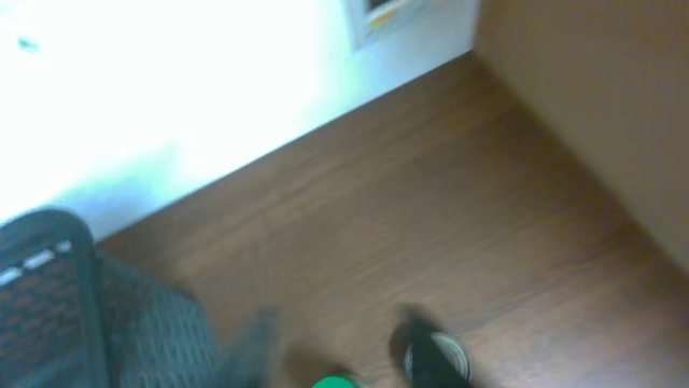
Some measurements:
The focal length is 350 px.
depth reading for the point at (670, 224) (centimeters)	44
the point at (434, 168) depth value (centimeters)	58
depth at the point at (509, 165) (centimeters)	55
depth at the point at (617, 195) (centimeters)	50
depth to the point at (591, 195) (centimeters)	51
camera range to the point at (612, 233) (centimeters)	49
